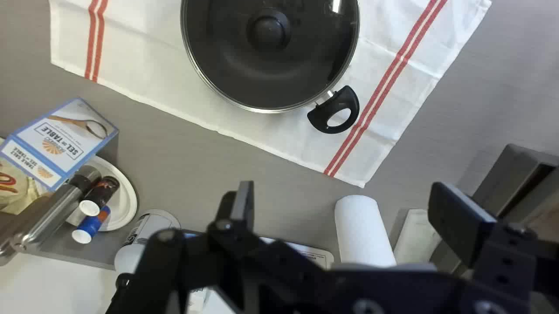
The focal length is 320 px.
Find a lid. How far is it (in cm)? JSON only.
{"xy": [270, 47], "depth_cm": 40.0}
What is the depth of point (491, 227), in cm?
11.9
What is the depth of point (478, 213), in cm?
12.9
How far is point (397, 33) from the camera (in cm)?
52.9
